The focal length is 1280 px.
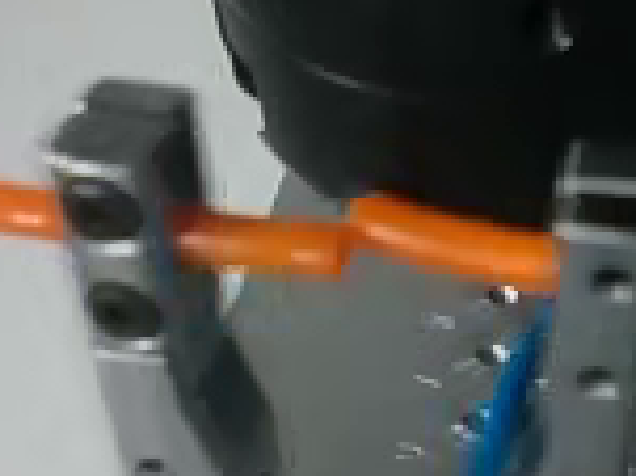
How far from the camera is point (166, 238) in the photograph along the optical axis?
6.8 cm

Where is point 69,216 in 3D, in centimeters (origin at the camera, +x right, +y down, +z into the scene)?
(-1.2, -0.1, 6.7)

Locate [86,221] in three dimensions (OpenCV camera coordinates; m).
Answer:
(-0.011, -0.001, 0.067)

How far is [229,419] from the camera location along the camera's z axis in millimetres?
80

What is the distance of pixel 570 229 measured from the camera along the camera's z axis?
60 millimetres

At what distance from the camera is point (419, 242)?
0.225 ft

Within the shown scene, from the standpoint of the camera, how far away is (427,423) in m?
0.270

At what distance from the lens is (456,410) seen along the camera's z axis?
0.892 feet

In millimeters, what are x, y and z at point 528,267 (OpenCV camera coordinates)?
(11, 1, 65)

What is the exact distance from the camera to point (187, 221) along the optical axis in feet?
0.227

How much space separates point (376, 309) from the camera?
11.78 inches

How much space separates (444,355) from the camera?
0.935 ft
